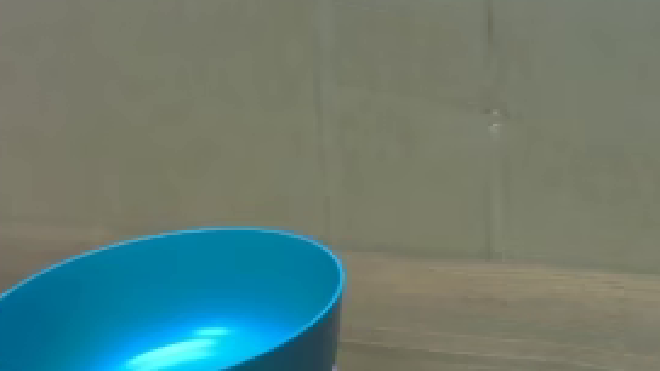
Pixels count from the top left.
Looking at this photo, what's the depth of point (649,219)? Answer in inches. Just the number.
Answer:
23
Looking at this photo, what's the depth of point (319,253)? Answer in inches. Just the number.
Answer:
16
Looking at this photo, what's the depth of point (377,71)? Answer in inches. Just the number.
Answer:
25
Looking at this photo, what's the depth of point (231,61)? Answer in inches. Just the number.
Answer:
27
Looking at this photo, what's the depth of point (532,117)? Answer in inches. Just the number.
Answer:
23
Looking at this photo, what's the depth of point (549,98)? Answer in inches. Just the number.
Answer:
23
